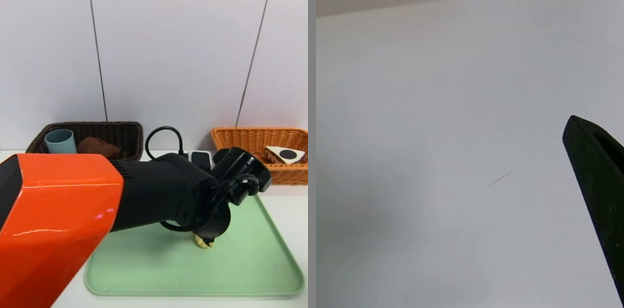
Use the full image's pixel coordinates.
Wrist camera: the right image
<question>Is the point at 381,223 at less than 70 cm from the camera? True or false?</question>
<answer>true</answer>
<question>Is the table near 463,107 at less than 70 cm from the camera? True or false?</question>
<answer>true</answer>
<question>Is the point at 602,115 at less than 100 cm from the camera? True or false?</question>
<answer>true</answer>
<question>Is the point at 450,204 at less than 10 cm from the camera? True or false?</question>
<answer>false</answer>
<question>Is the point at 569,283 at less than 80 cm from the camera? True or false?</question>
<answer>true</answer>
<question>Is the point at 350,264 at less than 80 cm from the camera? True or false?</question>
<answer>true</answer>
